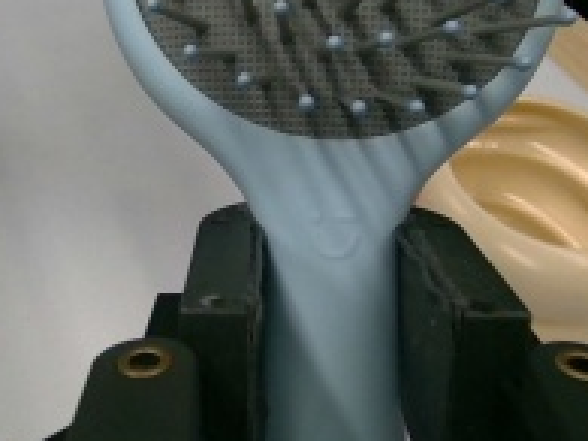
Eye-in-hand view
Query: How far is pixel (242,258) from where the picture was taken in centimetres?
Result: 7.8 centimeters
Query: Pixel (330,185) is how far from pixel (91,182) in centimetres?
Result: 28.9 centimeters
Query: At what distance from the camera does pixel (91,182) appear in centimetres?
Result: 34.9 centimeters
Query: Say whether pixel (393,4) sits closer to the lens than pixel (459,215) does.
Result: Yep
Query: What's the camera's distance to pixel (330,185) in centimetres?
Result: 8.4 centimeters
Query: Is the gap between the camera and pixel (179,83) smaller than 20 centimeters?
Result: Yep
